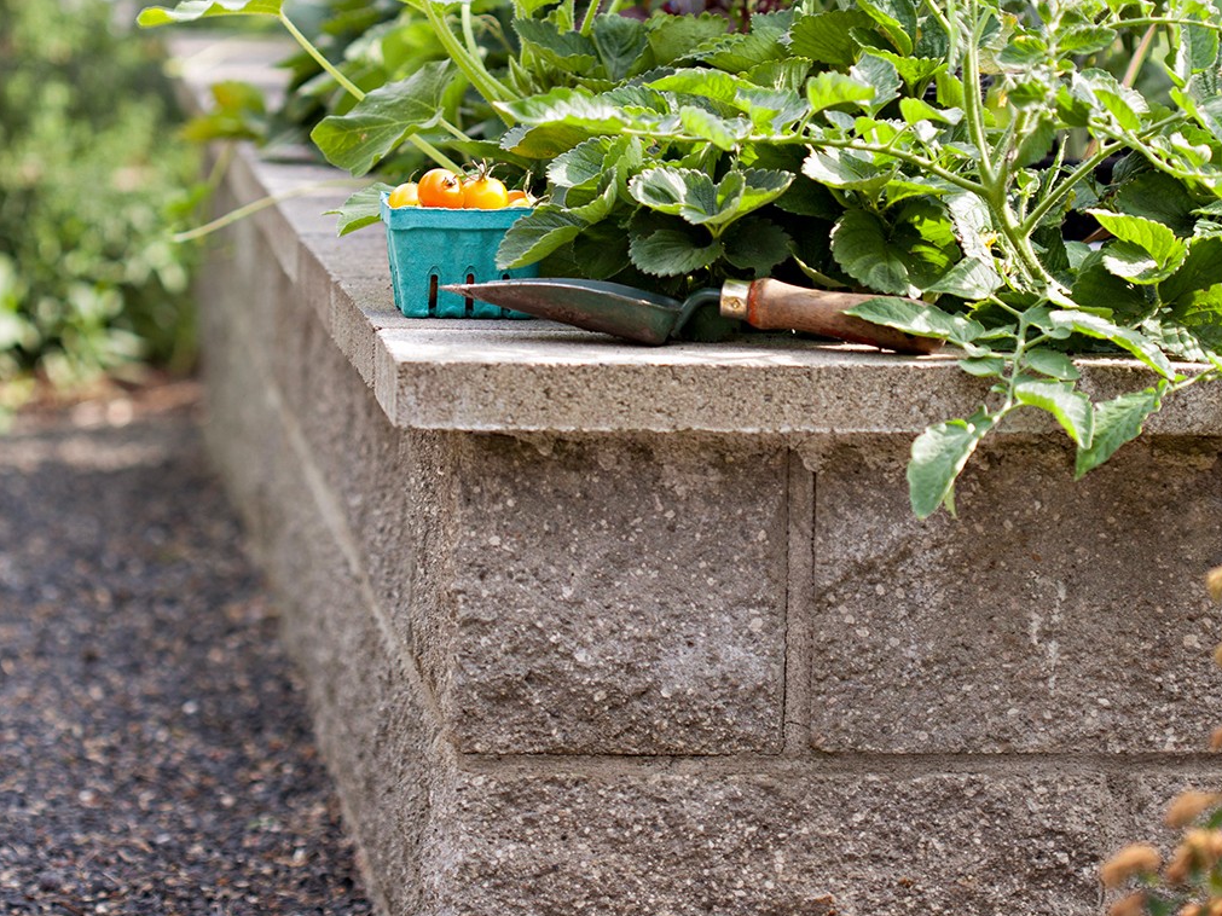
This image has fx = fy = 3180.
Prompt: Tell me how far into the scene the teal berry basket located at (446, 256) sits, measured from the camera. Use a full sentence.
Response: The teal berry basket located at (446, 256) has a depth from the camera of 214.1 cm.

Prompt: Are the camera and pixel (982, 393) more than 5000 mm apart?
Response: No

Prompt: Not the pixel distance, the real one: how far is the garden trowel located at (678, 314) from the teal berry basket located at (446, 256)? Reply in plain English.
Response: Straight-line distance, the garden trowel located at (678, 314) to the teal berry basket located at (446, 256): 17.7 cm.

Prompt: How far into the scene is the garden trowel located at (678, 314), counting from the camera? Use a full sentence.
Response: The garden trowel located at (678, 314) has a depth from the camera of 206.6 cm.

